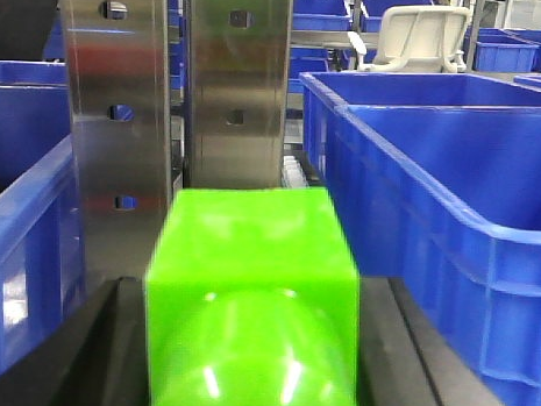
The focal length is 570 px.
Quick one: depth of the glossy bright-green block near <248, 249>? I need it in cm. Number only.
9.7
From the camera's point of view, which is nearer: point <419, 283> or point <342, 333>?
point <342, 333>
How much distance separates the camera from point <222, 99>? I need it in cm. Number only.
28.2
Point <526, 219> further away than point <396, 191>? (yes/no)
Yes
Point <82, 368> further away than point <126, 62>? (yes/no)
No
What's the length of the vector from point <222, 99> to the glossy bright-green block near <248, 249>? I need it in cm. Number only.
19.5
